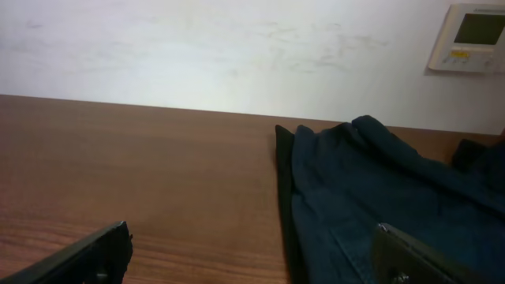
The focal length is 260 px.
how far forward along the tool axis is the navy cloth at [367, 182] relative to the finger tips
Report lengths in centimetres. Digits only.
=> 25.9
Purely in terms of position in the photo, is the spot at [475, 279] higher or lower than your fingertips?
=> lower
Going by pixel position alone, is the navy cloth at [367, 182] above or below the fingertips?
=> above
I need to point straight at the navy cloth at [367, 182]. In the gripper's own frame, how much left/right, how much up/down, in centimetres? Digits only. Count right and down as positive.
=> (17.7, 14.9)
